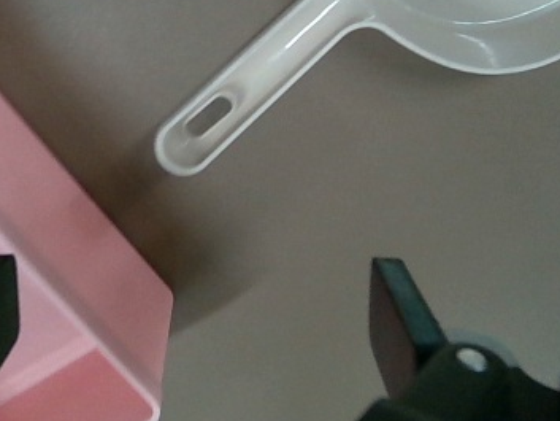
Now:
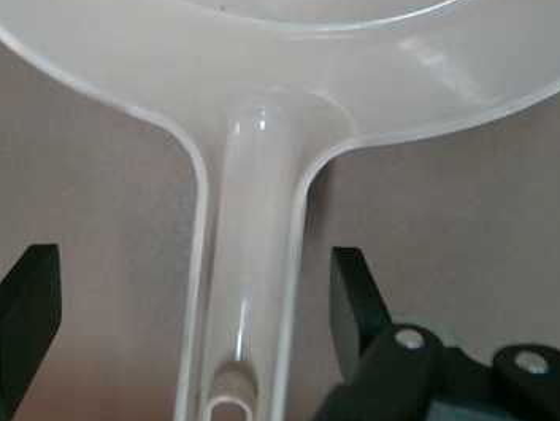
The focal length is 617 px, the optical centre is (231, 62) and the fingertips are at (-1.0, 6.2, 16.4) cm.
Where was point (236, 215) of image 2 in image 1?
[309, 17]
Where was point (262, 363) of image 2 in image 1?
[252, 97]
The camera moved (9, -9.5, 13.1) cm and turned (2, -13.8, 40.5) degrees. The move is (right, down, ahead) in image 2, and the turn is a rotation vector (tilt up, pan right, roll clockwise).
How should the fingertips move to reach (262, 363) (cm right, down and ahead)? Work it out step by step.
In image 1: (252, 97)
Lens distortion: small
Without the rotation = (252, 97) rotated by (-2, 13.8, -40.5) degrees = (419, 44)
Shift in y = 44 - 363 = -319 px
Pixels from centre = 44 - 62 = -18 px
Depth = (focal length · move down - pixels from centre · move ahead) / shift = (617 · (-9.5) - (-18) · 13.1) / (-319) = (-5861.5 - (-235.8)) / (-319) = -5625.7 / (-319) = 17.6 cm
Right of the camera = (x - centre x) · depth / focal length = (262 - 231) · 17.6 / 617 = 0.9 cm
Down from the camera = (y - centre y) · depth / focal length = (363 - 62) · 17.6 / 617 = 8.6 cm
From the fingertips = (right, down, depth) - fingertips = (0.9, 8.6, 17.6) - (-1.0, 6.2, 16.4) = (1.9, 2.4, 1.2) cm
Between the fingers? no
